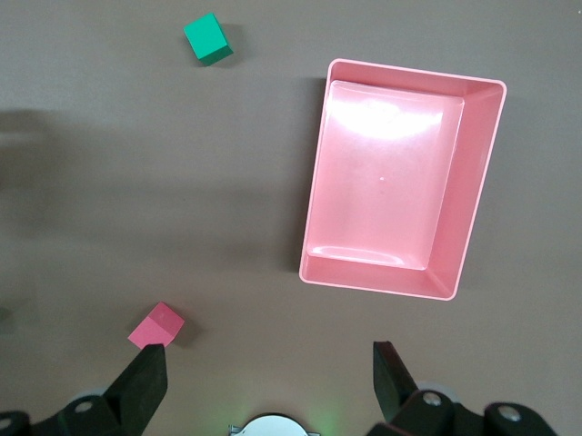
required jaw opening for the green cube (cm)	5.3
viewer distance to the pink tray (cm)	58.0
